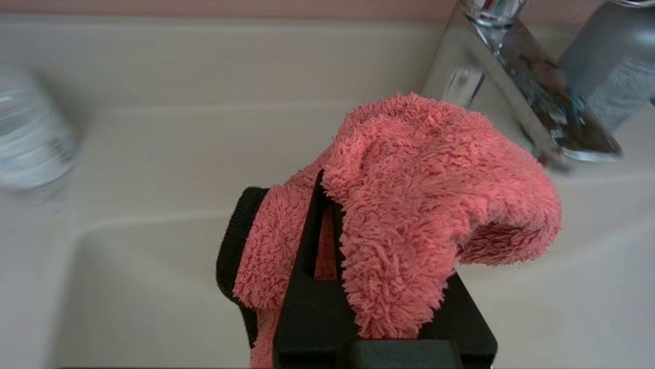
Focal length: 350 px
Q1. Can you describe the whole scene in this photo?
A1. A black gripper holds a fuzzy coral-pink cloth over a white sink. A shiny chrome faucet and a grey container stand at the upper right. A blurry clear object with a whitish label is at the left edge.

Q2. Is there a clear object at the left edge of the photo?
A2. Yes, there is a blurry clear object at the left edge.

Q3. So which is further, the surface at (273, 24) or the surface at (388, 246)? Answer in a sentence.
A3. Measured from the camera, the farther of the surface at (273, 24) and the surface at (388, 246) is the surface at (273, 24).

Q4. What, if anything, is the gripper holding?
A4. It is holding a fuzzy coral-pink cloth.

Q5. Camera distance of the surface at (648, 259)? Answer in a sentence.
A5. The surface at (648, 259) is at a depth of 35.6 centimeters.

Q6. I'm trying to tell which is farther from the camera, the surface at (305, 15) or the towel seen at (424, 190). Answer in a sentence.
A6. Comparing the towel seen at (424, 190) and the surface at (305, 15), the more distant object is the surface at (305, 15).

